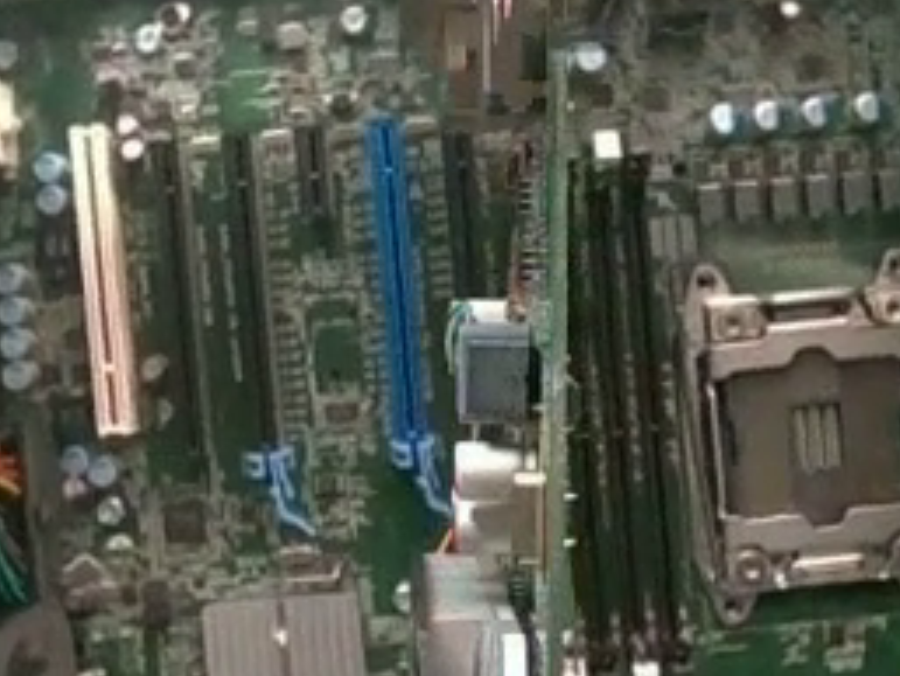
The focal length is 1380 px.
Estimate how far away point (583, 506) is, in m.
0.392
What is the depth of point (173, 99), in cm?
39.2
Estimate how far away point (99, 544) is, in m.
0.394
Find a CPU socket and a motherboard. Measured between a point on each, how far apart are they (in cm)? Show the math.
CPU socket: at (814, 390), depth ~ 39.3 cm
Motherboard: at (796, 152), depth ~ 39.2 cm
Offset in the image plane ~ 6.8 cm
Depth offset = 39.3 - 39.2 = 0.1 cm
Total distance = sqrt(offset in the image plane**2 + depth offset**2) = sqrt(6.8**2 + 0.1**2) = 6.8 cm
